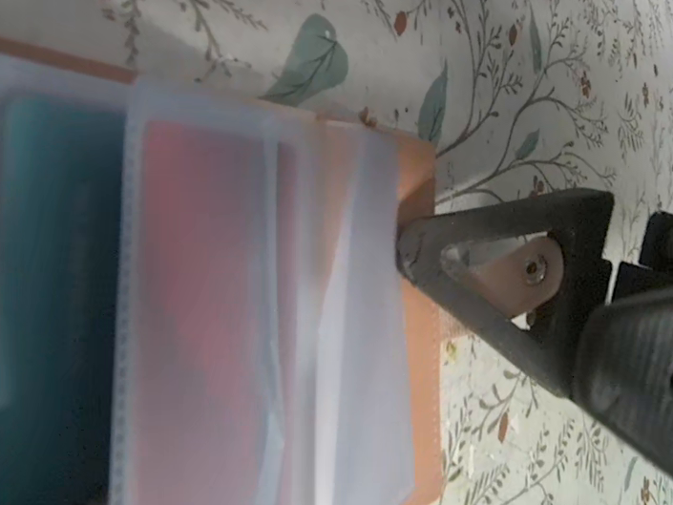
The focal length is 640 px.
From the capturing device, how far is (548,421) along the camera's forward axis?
29.3 centimetres

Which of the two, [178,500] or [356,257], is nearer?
[178,500]

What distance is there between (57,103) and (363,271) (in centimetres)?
8.7

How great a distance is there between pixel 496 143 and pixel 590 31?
0.466ft

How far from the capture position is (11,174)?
0.105 metres

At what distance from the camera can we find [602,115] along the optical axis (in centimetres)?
35.3

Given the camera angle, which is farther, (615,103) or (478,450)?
(615,103)

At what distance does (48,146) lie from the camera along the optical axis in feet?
0.356

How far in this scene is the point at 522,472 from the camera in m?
0.274

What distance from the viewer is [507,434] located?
10.33 inches

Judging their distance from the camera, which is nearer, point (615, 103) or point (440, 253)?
point (440, 253)

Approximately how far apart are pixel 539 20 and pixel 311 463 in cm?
21.9

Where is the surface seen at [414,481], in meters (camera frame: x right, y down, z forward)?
(0.025, 0.062, 0.200)

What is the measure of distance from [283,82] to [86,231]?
0.069 metres

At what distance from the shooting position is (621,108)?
1.253 feet

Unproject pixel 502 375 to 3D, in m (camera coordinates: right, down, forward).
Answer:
(0.068, 0.045, 0.260)

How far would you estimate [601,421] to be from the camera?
0.101 metres

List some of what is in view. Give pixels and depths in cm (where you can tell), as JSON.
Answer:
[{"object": "teal credit card", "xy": [53, 265], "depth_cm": 11.0}, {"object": "red credit card", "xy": [201, 313]}]
